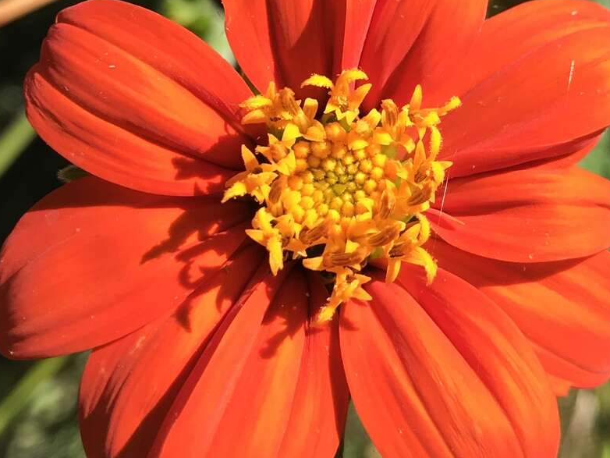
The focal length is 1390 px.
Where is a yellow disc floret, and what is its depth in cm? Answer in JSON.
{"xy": [342, 180], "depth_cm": 13.9}
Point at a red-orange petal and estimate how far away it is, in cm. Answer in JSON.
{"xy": [152, 381], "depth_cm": 12.9}
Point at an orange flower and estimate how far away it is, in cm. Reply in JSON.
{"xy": [326, 220], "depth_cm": 13.7}
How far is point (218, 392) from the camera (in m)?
0.126
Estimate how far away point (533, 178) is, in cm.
14.0
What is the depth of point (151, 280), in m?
0.132
